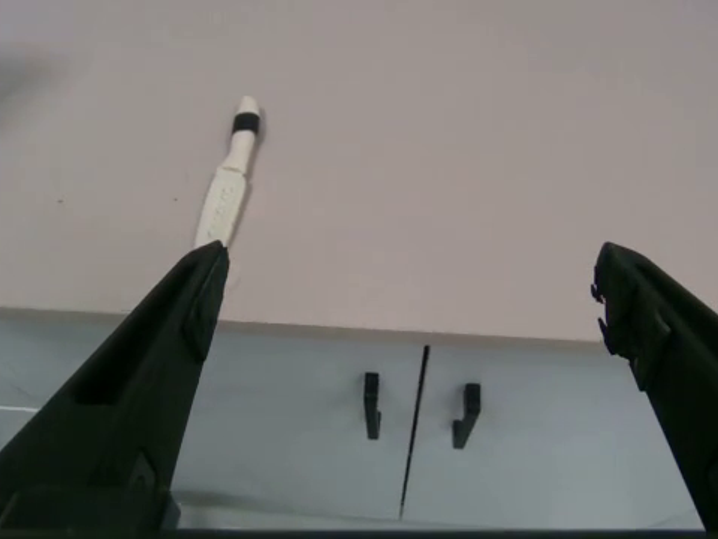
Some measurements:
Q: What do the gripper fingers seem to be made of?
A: They seem to be made of black plastic.
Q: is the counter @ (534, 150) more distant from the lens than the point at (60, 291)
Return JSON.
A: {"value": true}
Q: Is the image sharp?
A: No, the image looks somewhat soft and blurry.
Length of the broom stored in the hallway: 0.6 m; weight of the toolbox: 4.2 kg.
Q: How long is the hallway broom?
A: The hallway broom is 0.6 m long.
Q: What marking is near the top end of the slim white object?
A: There is a black band around it.
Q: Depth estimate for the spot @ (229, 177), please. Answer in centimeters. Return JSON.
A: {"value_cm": 38.8}
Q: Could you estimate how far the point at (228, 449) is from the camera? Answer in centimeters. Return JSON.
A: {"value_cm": 56.7}
